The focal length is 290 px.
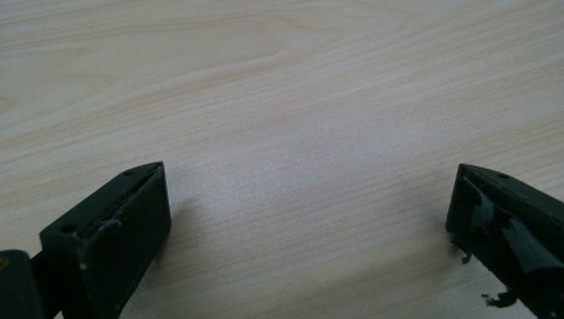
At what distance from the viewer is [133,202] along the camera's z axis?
70 mm

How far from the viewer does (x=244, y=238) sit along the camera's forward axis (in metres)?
0.100

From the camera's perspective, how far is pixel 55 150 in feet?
0.375

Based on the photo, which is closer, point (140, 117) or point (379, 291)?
point (379, 291)

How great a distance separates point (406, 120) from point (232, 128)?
0.235ft

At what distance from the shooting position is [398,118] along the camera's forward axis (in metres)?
0.119

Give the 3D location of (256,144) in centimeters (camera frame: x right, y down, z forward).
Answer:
(-1.0, -0.6, 11.5)

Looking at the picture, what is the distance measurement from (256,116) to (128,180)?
0.192 ft

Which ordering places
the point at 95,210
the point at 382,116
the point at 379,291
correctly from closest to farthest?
the point at 95,210 → the point at 379,291 → the point at 382,116

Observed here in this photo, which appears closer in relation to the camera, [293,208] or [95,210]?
[95,210]

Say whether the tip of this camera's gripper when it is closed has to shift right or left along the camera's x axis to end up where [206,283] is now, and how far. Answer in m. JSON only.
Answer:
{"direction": "left", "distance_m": 0.034}

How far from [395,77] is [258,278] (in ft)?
0.330

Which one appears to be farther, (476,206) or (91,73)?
(91,73)

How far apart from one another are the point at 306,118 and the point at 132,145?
2.79 inches

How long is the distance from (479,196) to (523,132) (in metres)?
0.064

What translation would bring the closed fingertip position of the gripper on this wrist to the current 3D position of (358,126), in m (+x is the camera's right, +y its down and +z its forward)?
(0.021, -0.021, 0.004)

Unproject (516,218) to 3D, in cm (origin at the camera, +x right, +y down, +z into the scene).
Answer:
(5.3, 1.3, 6.5)

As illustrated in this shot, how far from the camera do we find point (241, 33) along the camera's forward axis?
14.0 centimetres

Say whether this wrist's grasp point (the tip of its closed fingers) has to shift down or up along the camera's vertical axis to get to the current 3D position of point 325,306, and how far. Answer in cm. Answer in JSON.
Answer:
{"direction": "down", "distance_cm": 3.9}

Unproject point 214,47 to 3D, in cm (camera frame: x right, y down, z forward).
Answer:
(-3.2, -5.3, 13.6)

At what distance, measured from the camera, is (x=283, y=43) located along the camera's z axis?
13.7 cm

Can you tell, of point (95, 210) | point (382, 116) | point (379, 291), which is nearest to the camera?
point (95, 210)

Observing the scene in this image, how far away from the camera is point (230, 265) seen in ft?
0.315

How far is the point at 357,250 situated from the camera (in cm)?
9.7

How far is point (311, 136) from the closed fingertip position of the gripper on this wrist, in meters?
0.017

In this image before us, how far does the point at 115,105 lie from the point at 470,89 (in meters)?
0.153

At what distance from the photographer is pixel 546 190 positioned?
105 mm
